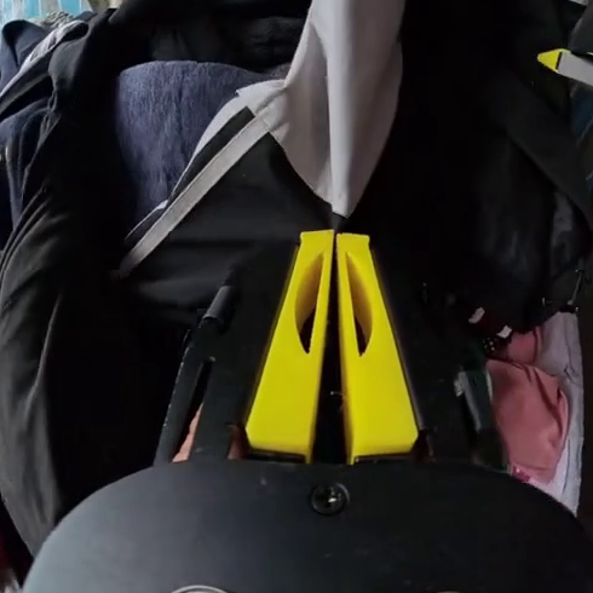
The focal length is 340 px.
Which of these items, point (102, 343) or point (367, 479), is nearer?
point (367, 479)

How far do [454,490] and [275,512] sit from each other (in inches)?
1.20

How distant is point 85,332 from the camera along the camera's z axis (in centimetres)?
21.1

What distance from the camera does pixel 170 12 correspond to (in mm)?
234

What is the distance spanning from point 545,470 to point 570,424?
0.322 feet

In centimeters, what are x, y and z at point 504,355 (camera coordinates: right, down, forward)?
(30.5, 9.7, 44.9)

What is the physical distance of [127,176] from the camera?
262 millimetres

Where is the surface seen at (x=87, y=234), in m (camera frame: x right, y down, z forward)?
(-0.162, -0.042, 0.233)

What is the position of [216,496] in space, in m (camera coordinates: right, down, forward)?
(-0.014, 0.034, 0.053)

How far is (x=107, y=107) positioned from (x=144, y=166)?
0.249 feet

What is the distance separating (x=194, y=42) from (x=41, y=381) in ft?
0.971

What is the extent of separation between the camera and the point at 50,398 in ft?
0.594

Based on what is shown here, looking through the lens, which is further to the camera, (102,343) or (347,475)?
(102,343)

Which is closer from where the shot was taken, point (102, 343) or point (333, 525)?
point (333, 525)

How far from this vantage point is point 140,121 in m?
0.249

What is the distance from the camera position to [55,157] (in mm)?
224

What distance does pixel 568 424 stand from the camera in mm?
452

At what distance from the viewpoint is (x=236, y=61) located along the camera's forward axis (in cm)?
25.1

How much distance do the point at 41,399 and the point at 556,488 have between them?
0.688 meters

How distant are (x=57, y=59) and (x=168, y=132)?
15.9cm

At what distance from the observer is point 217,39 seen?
24.5 centimetres
